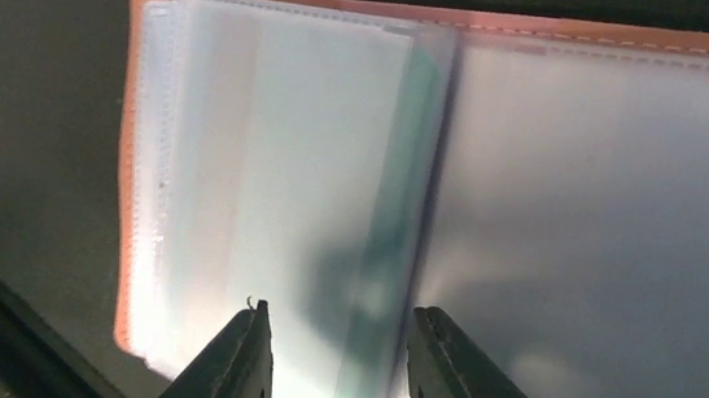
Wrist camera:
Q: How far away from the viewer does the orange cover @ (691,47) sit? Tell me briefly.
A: Close to 7.4 centimetres.
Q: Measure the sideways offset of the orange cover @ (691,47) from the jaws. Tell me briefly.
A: 5.1 centimetres right, roughly.
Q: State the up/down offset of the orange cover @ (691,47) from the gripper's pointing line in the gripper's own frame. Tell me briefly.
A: The orange cover @ (691,47) is 5.4 centimetres up.
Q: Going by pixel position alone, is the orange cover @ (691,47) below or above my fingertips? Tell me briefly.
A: The orange cover @ (691,47) appears above the fingertips in the photo.
